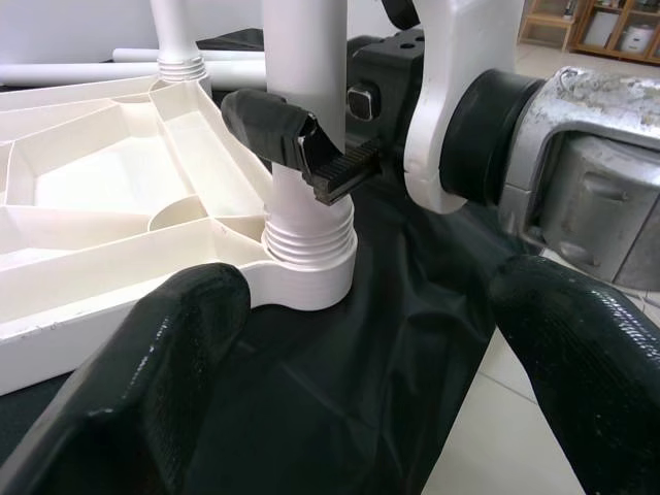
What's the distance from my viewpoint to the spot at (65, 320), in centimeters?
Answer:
17.7
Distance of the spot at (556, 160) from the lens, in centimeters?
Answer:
11.9
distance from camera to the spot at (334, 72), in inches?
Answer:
6.5
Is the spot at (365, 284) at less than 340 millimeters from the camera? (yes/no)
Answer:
Yes
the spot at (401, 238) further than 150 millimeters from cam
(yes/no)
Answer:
Yes
